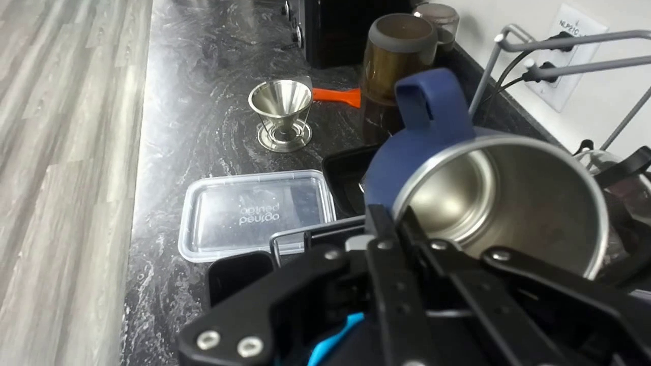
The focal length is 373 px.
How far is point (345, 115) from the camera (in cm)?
70.9
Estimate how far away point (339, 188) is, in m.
0.553
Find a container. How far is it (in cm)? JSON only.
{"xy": [257, 219], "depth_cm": 54.4}
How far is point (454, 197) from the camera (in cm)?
21.6
